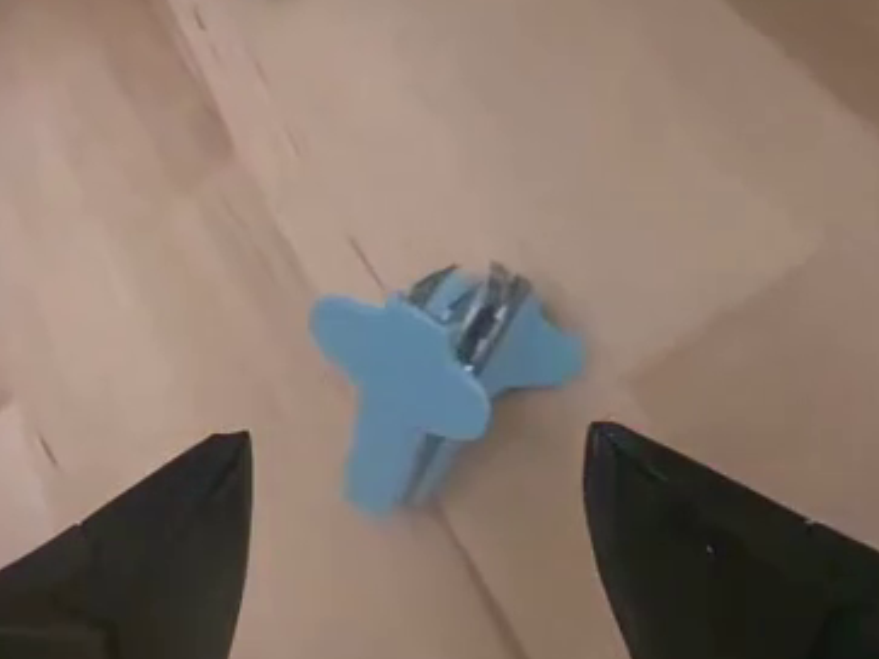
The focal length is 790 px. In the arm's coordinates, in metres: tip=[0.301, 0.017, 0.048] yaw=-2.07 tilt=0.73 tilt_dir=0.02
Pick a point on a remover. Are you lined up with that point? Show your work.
Remover: pixel (446, 376)
Spot straight below the gripper: (522, 479)
Gap right in the picture ≈ -0.002 m
Gap up in the picture ≈ 0.015 m
Picture right, in the arm's axes = (cos(yaw), sin(yaw)) = (cos(-2.07), sin(-2.07)) = (-0.479, -0.878)
Picture up, in the arm's axes = (-sin(yaw), cos(yaw)) = (0.878, -0.479)
Move = gap right * picture right + gap up * picture up = -0.002 * (-0.479, -0.878) + 0.015 * (0.878, -0.479) = (0.014, -0.005) m
New position = tip + move = (0.301, 0.017) + (0.014, -0.005) = (0.315, 0.012) m
Length of the move = sqrt(0.014^2 + (-0.005)^2) = 0.015 m
Lined up (within 0.02 m)? 0.015 < 0.02, so yes
